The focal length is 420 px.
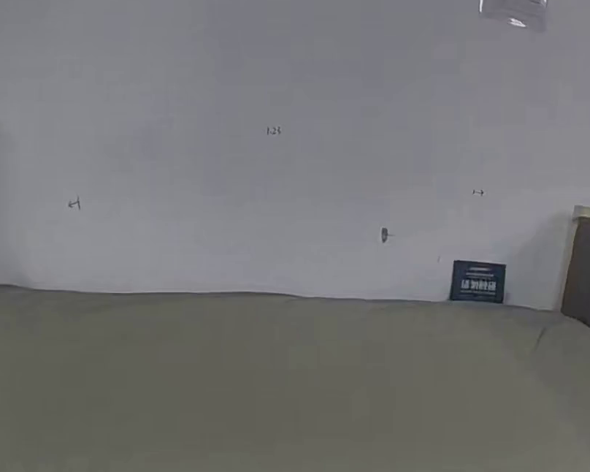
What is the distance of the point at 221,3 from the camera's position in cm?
114.2

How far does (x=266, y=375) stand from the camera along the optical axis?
2.206 feet

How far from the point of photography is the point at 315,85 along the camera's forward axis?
1154 mm

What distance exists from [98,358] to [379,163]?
34.03 inches

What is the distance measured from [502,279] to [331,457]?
37.41 inches

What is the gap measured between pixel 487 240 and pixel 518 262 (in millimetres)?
131

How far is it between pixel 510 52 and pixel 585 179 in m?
0.465

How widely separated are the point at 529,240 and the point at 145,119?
1213 millimetres

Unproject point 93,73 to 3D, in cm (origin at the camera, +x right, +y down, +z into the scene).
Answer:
(-64.2, -53.2, 119.1)

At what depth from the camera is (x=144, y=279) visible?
1.245 meters

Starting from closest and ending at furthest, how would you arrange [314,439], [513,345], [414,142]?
[314,439] → [513,345] → [414,142]

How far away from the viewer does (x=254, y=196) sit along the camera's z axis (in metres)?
1.199

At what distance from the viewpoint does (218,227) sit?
121.2 centimetres

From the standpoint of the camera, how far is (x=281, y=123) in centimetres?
117.3

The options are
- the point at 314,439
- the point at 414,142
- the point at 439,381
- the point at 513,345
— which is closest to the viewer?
the point at 314,439

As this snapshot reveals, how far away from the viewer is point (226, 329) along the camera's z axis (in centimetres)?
89.1

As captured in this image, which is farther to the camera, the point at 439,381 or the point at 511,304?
the point at 511,304

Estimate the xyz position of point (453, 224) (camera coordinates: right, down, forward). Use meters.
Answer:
(0.460, -0.045, 1.170)

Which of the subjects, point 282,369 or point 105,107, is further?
point 105,107

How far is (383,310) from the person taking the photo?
1049 mm

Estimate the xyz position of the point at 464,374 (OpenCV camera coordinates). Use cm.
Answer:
(30.1, 24.1, 66.4)

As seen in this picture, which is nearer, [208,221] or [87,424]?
[87,424]

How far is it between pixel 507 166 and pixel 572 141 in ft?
0.811
